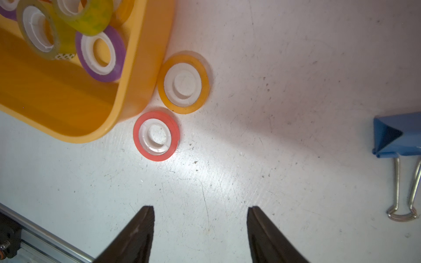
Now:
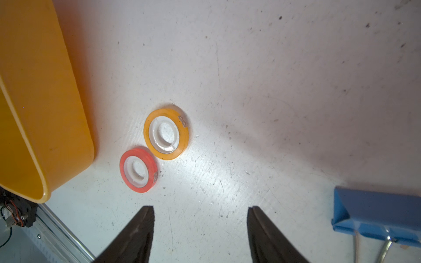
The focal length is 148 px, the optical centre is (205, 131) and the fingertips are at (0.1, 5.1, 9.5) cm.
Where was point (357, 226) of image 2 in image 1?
[396, 149]
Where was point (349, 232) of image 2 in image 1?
[393, 155]
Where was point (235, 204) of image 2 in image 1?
[277, 159]
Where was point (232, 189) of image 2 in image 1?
[273, 144]
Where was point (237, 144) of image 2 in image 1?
[276, 95]
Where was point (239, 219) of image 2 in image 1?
[282, 174]
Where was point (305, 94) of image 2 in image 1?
[342, 30]
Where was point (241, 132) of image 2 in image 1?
[280, 81]
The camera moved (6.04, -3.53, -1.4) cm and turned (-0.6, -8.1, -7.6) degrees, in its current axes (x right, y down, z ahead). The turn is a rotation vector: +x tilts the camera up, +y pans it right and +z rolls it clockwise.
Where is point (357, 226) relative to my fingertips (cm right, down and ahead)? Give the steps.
In image 1: (396, 149)
Lens distortion: small
Without the rotation = (396, 149) rotated by (0.6, 8.1, 7.6) degrees = (459, 184)
Shift in x = 459 - 357 = 102 px
Pixels from centre = 459 - 205 = 254 px
Depth = (focal length * move right - pixels from centre * move ahead) / shift = (148 * 6.04 - 254 * (-1.4)) / 102 = (893.92 - (-355.6)) / 102 = 1249.52 / 102 = 12.3 cm
Right of the camera ~ 12.7 cm
Down from the camera ~ 7.4 cm
Offset = (right, down, depth) - fingertips = (12.7, 7.4, 12.3) - (0.1, 5.1, 9.5) = (12.6, 2.3, 2.8) cm
Between the fingers? no
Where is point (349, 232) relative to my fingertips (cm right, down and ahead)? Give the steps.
In image 1: (393, 155)
Lens distortion: small
Without the rotation = (393, 155) rotated by (0.6, 8.1, 7.6) degrees = (453, 191)
Shift in x = 453 - 349 = 104 px
Pixels from centre = 453 - 205 = 248 px
Depth = (focal length * move right - pixels from centre * move ahead) / shift = (148 * 6.04 - 248 * (-1.4)) / 104 = (893.92 - (-347.2)) / 104 = 1241.12 / 104 = 11.9 cm
Right of the camera ~ 11.7 cm
Down from the camera ~ 7.6 cm
Offset = (right, down, depth) - fingertips = (11.7, 7.6, 11.9) - (0.1, 5.1, 9.5) = (11.6, 2.5, 2.4) cm
Between the fingers? no
